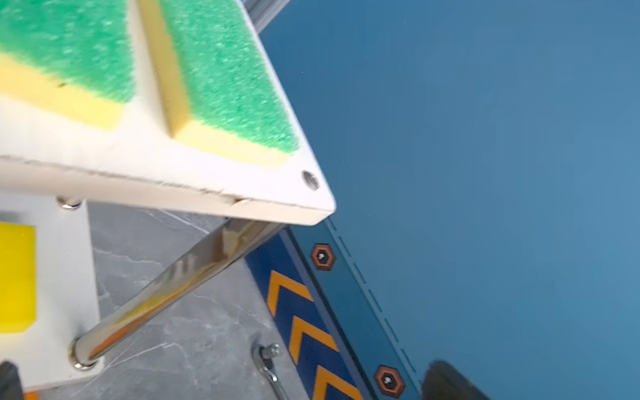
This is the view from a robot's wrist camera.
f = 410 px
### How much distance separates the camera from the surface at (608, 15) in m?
0.557

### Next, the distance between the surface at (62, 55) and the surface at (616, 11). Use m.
0.630

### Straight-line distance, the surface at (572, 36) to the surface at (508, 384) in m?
0.426

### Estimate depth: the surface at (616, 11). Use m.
0.555

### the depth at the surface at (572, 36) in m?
0.572

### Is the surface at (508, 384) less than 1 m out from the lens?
Yes

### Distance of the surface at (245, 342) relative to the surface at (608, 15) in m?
0.611

